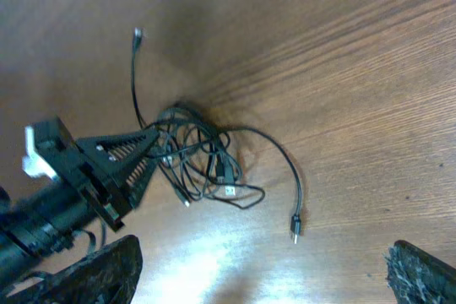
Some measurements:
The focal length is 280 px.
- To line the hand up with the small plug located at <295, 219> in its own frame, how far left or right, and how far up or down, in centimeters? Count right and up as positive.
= (3.2, -13.8)
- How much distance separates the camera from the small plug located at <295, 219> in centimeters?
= 32.7
